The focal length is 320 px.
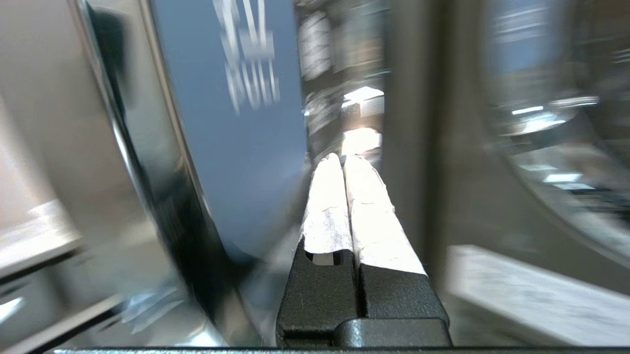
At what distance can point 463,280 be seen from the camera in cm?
48.4

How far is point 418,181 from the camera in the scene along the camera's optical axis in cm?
53.4

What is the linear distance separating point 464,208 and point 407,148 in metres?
0.131

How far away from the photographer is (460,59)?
401 mm

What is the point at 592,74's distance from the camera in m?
0.314

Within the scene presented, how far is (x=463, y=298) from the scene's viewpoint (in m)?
0.494

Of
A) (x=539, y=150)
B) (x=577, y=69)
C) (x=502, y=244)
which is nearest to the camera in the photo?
(x=577, y=69)

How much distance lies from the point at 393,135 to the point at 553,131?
221 mm

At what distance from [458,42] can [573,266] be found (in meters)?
0.302

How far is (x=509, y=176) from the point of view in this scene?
39.5cm

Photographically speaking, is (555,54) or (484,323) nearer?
(555,54)

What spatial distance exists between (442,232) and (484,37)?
0.902ft

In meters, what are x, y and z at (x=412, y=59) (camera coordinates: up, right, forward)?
(0.176, 0.143, 0.474)

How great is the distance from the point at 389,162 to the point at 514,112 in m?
0.208

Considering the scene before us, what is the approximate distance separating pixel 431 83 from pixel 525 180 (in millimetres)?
176

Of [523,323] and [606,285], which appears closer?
[606,285]

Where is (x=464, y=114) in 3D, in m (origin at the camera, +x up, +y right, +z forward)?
(0.083, 0.193, 0.415)

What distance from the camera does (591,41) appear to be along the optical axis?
30.8 cm

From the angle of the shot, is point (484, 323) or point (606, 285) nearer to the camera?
point (606, 285)

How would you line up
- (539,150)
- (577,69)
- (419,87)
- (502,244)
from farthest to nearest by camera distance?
(419,87) > (502,244) > (539,150) > (577,69)

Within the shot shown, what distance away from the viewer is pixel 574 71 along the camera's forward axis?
32.3 centimetres

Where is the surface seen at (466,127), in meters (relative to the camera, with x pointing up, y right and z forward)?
(0.066, 0.197, 0.417)

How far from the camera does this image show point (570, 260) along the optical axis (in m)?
0.374
